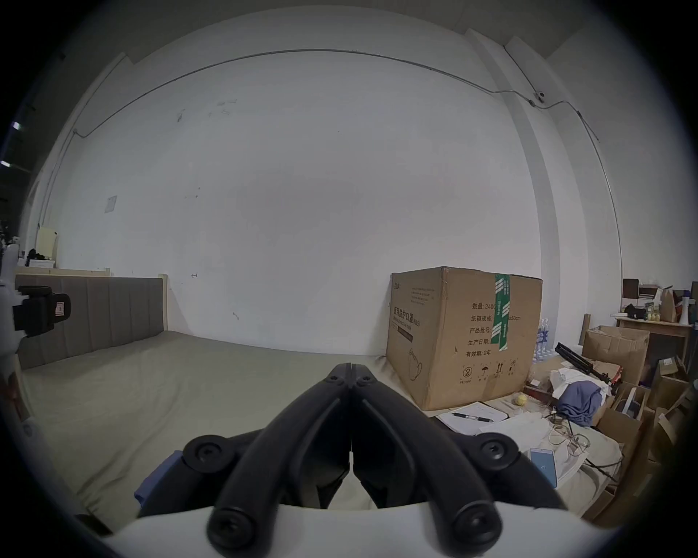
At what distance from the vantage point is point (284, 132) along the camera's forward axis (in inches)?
46.12

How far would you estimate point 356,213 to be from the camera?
1203 millimetres

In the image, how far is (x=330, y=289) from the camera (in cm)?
118.4

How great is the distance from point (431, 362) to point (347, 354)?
64.2 cm

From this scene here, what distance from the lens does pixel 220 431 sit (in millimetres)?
374

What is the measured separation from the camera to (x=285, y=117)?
1.17 meters

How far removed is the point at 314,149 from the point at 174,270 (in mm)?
1266

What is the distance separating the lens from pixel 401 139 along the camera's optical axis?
4.039ft

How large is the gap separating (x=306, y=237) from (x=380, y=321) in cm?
65.9

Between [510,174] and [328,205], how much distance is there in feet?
5.26

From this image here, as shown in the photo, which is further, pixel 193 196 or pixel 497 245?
pixel 497 245

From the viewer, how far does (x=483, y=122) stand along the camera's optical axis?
50.38 inches

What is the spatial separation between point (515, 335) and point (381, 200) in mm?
1027

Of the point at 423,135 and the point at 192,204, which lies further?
the point at 423,135

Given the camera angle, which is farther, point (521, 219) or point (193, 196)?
point (521, 219)

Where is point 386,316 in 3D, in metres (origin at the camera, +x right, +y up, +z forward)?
(0.226, -0.222, 1.206)

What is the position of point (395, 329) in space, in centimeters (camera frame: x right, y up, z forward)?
(24.8, -26.8, 106.1)

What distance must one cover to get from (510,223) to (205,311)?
7.559 ft

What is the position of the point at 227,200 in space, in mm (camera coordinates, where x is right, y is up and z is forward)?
(-790, 512, 1137)

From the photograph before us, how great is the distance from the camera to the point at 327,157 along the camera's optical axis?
119.4cm

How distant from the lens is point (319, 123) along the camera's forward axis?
1.19 m
